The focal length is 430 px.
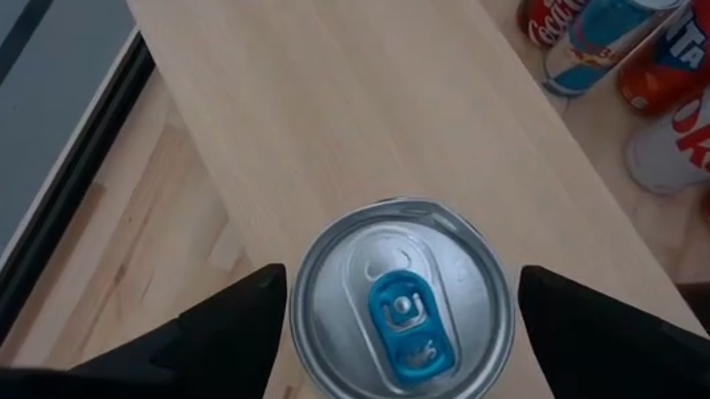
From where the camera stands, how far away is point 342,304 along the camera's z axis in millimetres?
98

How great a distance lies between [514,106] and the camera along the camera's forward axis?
25.3cm

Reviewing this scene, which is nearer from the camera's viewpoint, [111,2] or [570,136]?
[570,136]

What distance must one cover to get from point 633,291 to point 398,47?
191mm

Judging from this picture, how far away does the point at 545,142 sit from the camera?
247 mm

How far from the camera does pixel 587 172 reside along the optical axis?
0.796ft

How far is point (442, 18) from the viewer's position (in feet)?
0.88

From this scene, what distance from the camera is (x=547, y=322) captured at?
3.60 inches

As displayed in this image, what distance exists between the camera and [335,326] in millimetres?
98

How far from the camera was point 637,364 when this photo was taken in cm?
6.6

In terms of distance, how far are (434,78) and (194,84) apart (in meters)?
0.14

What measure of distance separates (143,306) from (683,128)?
17.97 inches

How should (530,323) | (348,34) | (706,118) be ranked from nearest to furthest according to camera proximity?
(530,323) → (348,34) → (706,118)

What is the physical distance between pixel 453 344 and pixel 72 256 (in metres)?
0.40

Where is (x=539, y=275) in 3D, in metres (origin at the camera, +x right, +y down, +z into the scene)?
(0.042, 0.017, 0.097)

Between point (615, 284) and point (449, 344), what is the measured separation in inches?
7.03

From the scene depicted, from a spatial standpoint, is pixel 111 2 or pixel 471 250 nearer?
pixel 471 250

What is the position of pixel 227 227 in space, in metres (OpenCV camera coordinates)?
(-0.114, 0.025, 0.389)

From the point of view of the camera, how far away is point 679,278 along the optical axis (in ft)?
1.20

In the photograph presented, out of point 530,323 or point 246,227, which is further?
point 246,227

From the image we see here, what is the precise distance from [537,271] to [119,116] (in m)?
0.42

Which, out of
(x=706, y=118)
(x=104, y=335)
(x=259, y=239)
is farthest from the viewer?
(x=104, y=335)

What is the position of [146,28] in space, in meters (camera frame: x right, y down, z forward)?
(-0.126, -0.103, 0.265)
